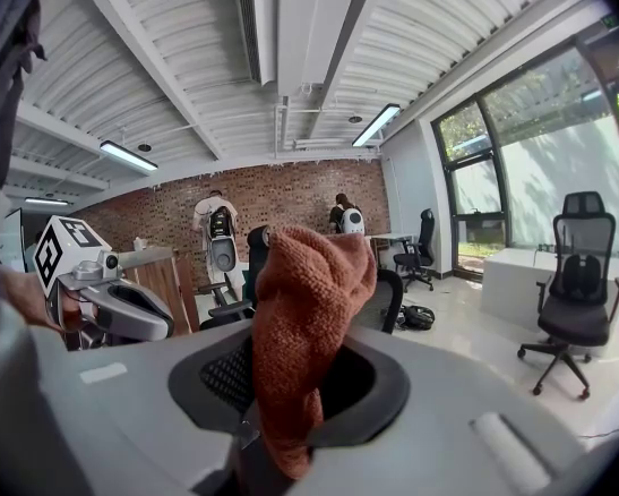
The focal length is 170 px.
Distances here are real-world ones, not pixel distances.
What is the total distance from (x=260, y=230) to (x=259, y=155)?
2.521 m

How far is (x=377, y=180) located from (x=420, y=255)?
1.965m

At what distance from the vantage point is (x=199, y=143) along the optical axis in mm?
2438

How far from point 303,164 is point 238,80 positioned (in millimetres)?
2009

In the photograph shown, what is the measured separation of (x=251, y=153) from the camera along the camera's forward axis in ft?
9.803

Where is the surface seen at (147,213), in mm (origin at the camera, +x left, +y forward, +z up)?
(3429, 2676, 694)

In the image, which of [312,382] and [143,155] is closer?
[312,382]

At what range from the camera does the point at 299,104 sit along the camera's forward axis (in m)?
1.989

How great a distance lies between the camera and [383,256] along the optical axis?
3.317m

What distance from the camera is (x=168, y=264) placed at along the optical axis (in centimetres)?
94.4

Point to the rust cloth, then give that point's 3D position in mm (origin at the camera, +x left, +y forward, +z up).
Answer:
(309,328), at (0, 68, -34)

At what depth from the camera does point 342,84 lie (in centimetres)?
167.4

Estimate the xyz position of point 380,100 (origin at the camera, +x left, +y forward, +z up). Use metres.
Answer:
(-1.165, 2.036, 2.249)

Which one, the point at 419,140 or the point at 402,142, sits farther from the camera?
the point at 402,142

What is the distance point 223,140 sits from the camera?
257.2 centimetres

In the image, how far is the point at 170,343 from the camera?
0.180ft

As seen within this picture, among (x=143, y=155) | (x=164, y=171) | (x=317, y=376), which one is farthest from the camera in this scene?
(x=164, y=171)

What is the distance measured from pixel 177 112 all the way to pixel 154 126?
1.596ft
